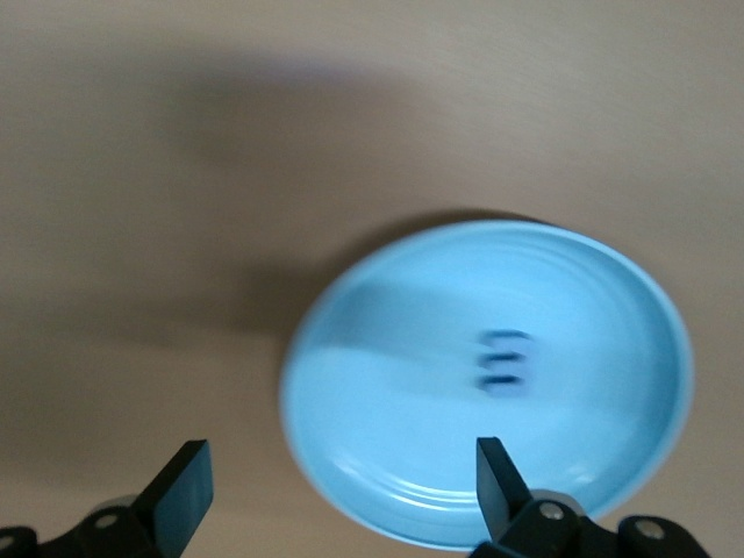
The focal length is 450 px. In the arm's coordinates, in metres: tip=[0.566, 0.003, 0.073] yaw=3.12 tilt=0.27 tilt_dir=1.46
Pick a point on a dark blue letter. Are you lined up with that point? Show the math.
Dark blue letter: pixel (503, 358)
Spot straight below the gripper: (354, 348)
Gap right in the picture ≈ 0.077 m
Gap up in the picture ≈ -0.007 m
Picture right, in the arm's axes = (cos(yaw), sin(yaw)) = (cos(3.12), sin(3.12)) = (-1.000, 0.022)
Picture up, in the arm's axes = (-sin(yaw), cos(yaw)) = (-0.022, -1.000)
Move = gap right × picture right + gap up × picture up = 0.077 × (-1.000, 0.022) + (-0.007) × (-0.022, -1.000) = (-0.077, 0.009) m
New position = tip + move = (0.566, 0.003) + (-0.077, 0.009) = (0.489, 0.012) m
Distance to move = √((-0.077)² + 0.009²) = 0.078 m
Lined up (within 0.02 m)? 0.078 ≥ 0.02, so no
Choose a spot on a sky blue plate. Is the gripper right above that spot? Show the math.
Sky blue plate: pixel (384, 372)
Spot straight below the gripper: (354, 348)
Gap right in the picture ≈ 0.015 m
Gap up in the picture ≈ -0.016 m
Picture right, in the arm's axes = (cos(yaw), sin(yaw)) = (cos(3.12), sin(3.12)) = (-1.000, 0.022)
Picture up, in the arm's axes = (-sin(yaw), cos(yaw)) = (-0.022, -1.000)
Move = gap right × picture right + gap up × picture up = 0.015 × (-1.000, 0.022) + (-0.016) × (-0.022, -1.000) = (-0.015, 0.016) m
New position = tip + move = (0.566, 0.003) + (-0.015, 0.016) = (0.551, 0.019) m
Distance to move = √((-0.015)² + 0.016²) = 0.022 m
Lined up (within 0.02 m)? 0.022 ≥ 0.02, so no
